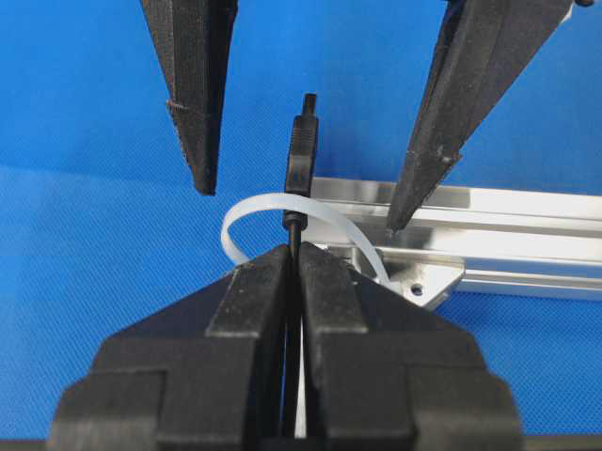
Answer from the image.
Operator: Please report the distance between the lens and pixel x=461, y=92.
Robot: 12.4 cm.
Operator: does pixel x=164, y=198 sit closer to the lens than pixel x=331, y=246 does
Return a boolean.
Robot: False
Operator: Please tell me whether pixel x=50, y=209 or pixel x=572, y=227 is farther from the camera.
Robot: Pixel x=50, y=209.
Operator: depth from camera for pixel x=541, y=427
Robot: 20.5 cm.
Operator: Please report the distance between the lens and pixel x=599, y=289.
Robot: 21.7 cm.
